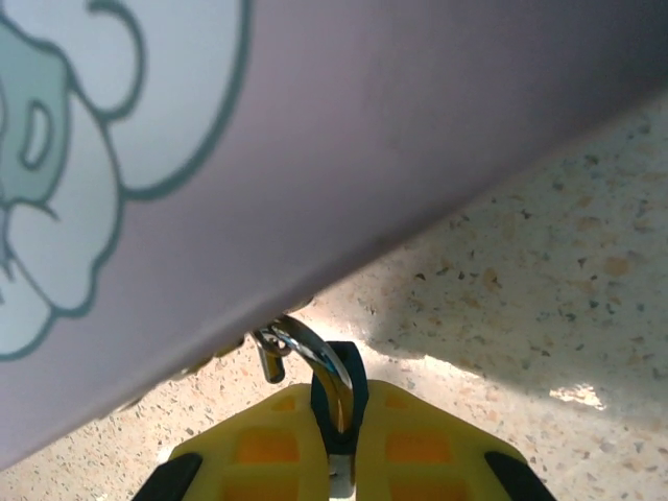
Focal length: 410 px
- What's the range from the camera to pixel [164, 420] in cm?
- 16.6cm.
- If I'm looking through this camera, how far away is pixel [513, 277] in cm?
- 9.0cm.
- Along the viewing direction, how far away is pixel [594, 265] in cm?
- 8.3cm.
